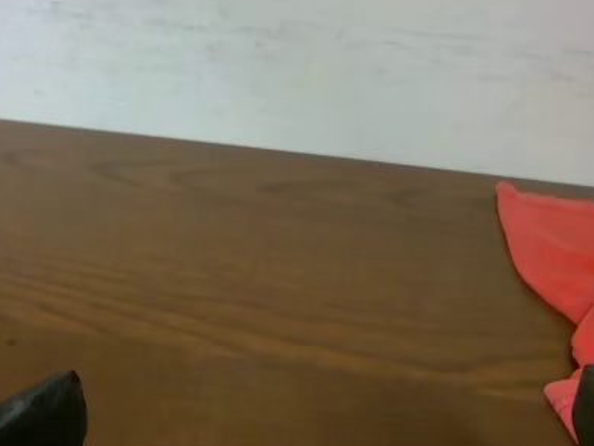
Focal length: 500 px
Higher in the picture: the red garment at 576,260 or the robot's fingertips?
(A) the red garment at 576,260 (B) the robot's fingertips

(A)

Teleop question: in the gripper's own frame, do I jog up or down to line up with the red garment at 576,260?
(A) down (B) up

(A)

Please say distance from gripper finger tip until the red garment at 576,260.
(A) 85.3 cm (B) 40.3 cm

(B)

